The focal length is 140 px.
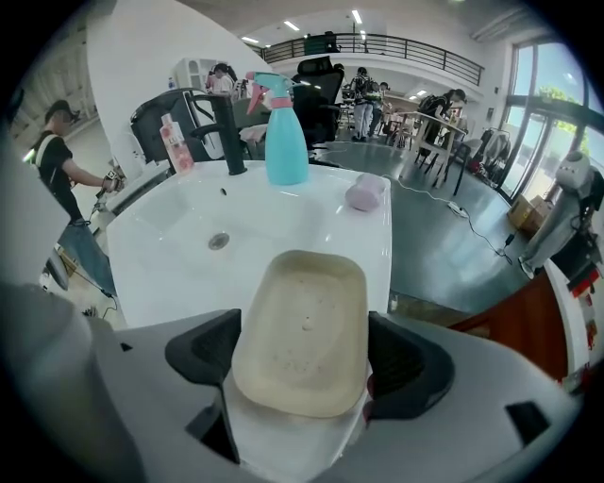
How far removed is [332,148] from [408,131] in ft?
6.25

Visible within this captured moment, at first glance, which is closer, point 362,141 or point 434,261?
point 434,261

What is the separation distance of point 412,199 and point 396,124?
12.091ft

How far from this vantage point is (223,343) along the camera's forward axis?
0.06 metres

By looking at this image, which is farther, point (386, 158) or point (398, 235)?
point (386, 158)

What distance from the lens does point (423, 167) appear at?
1714mm

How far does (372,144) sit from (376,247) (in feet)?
10.99

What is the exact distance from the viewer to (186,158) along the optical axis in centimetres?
35.2

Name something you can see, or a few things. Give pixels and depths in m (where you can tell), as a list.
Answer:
- cream soap dish (303,330)
- teal spray bottle (283,132): 0.187 m

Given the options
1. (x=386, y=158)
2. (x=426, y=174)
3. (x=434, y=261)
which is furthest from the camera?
(x=386, y=158)

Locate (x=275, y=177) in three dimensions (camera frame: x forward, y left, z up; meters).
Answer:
(0.238, 0.051, 0.117)

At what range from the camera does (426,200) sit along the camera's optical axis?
42.30 inches

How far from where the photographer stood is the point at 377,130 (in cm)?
317.1

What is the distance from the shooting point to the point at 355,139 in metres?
2.66

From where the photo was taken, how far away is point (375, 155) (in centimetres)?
191.4

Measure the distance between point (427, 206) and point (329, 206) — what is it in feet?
4.52

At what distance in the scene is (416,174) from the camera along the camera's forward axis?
149.7 centimetres

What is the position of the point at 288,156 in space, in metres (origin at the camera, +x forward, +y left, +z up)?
(0.210, 0.025, 0.142)
